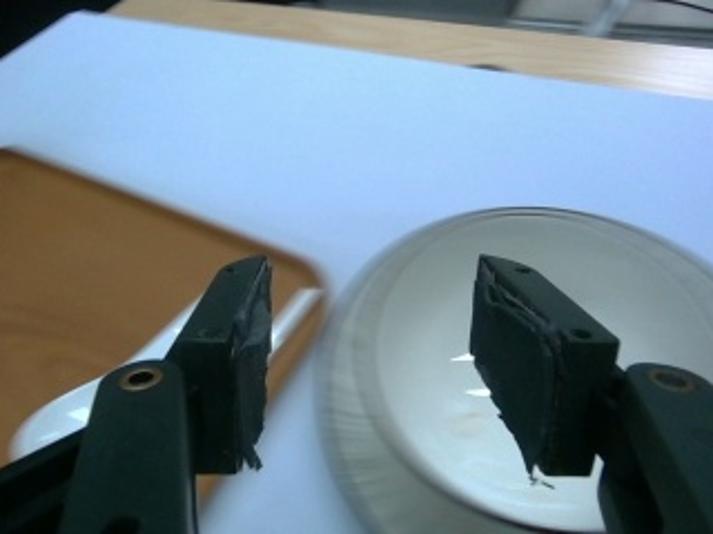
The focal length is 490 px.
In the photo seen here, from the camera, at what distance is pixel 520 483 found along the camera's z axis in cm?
17.9

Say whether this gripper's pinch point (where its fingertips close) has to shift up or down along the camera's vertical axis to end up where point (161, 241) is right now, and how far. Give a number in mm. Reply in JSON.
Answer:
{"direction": "up", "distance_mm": 24}

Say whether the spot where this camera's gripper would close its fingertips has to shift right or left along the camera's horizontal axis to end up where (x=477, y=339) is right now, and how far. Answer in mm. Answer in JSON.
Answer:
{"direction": "right", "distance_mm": 23}

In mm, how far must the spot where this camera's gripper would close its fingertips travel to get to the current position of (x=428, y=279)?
89

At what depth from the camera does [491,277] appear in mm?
97

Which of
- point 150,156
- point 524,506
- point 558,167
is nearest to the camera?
point 524,506

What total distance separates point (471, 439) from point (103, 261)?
0.258 m

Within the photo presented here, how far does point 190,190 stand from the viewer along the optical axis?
1.155 feet

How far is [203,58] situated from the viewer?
18.69 inches

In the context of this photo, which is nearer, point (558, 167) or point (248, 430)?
point (248, 430)

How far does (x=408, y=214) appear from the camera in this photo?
1.007ft

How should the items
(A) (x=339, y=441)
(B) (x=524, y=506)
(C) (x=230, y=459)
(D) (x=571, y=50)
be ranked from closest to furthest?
(C) (x=230, y=459), (B) (x=524, y=506), (A) (x=339, y=441), (D) (x=571, y=50)

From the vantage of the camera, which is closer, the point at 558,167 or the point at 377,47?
the point at 558,167

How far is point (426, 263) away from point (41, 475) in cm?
15.4

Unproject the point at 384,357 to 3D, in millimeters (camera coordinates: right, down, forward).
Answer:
(10, 34, 185)

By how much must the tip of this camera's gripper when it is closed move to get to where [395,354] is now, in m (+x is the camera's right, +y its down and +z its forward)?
(0.012, 0.028, 0.076)

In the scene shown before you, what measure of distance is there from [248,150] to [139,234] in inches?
4.15

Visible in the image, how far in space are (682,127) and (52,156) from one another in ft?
1.584

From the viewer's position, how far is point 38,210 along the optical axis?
362 mm

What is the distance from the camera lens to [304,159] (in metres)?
0.356

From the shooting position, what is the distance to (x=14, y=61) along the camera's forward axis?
1.784 feet

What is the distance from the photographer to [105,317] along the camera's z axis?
0.286m

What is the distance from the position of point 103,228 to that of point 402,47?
0.317m

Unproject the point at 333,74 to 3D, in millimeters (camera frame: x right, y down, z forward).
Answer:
(-21, -168, 421)

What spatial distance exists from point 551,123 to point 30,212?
392mm

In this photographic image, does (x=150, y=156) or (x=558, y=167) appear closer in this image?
(x=558, y=167)

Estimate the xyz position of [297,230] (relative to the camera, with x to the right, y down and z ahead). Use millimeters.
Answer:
(-38, -24, 312)
